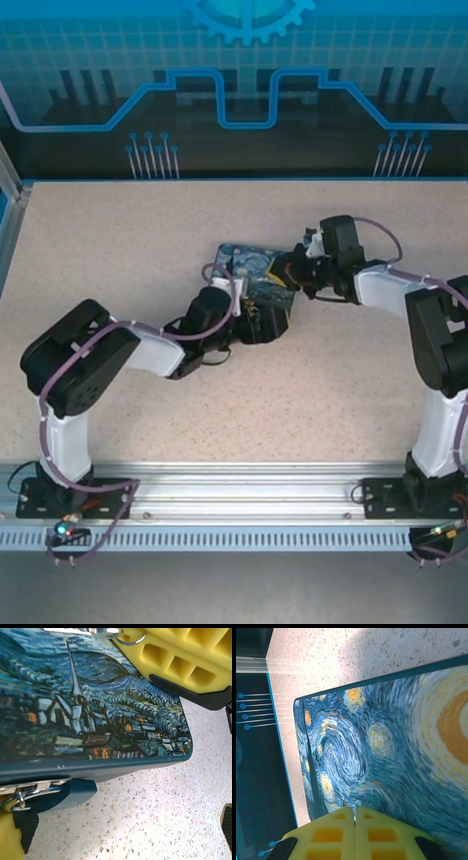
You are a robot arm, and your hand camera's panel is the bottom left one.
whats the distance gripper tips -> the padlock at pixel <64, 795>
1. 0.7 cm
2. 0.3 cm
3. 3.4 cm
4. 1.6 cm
3.
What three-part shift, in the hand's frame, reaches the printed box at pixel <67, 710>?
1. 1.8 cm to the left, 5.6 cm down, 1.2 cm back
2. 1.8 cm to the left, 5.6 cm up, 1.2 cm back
2.
